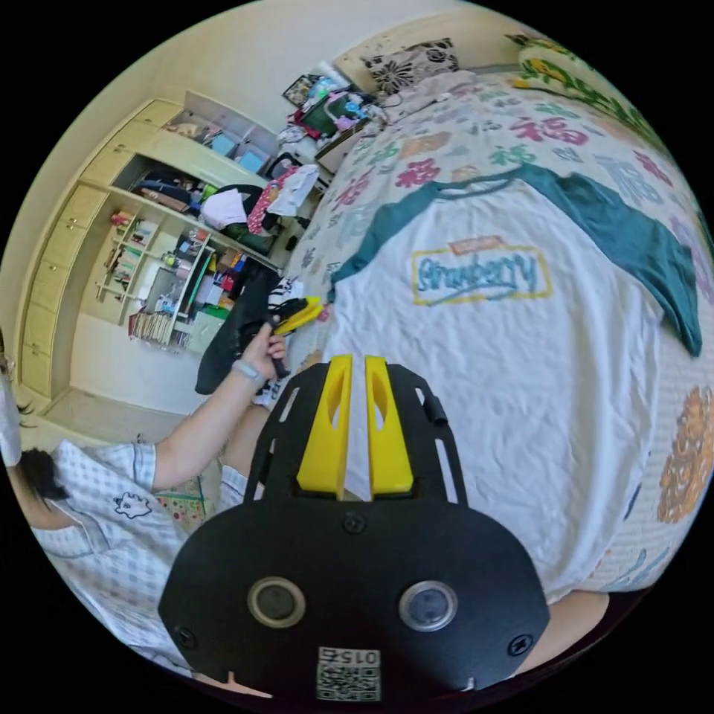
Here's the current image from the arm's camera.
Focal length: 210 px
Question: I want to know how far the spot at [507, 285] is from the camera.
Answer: Its depth is about 22.9 centimeters.

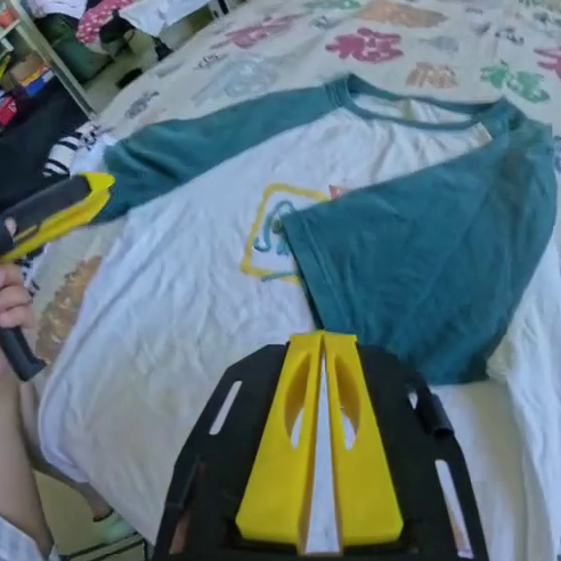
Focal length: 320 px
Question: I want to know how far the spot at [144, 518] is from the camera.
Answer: Its depth is about 24.2 centimeters.

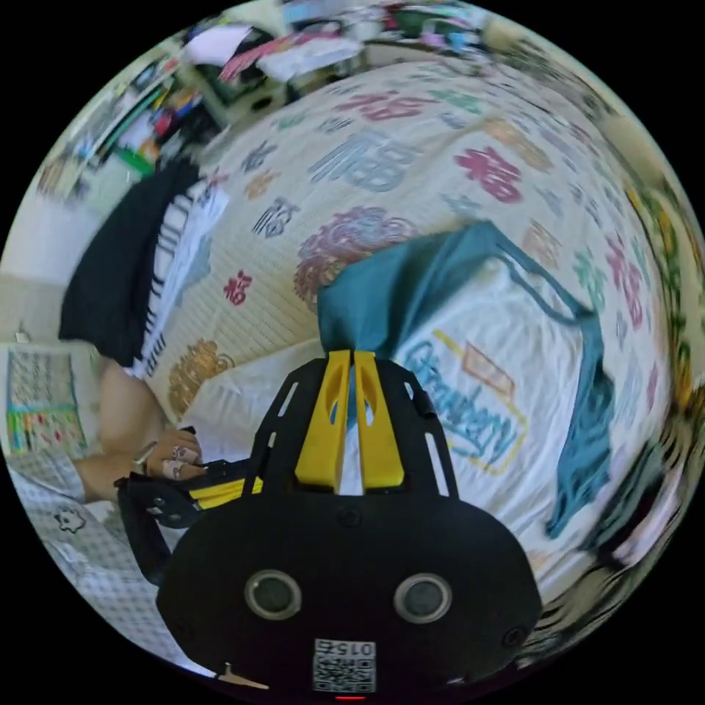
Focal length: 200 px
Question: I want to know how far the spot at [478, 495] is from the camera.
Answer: Its depth is about 20.6 centimeters.

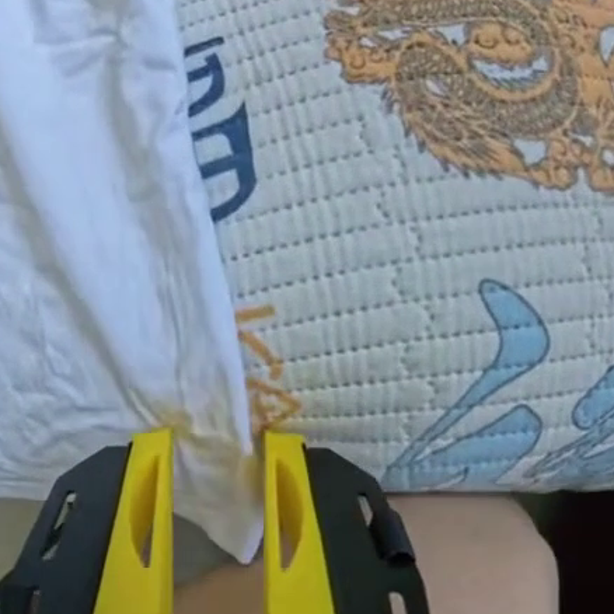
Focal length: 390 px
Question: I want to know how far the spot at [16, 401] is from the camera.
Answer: Its depth is about 17.2 centimeters.

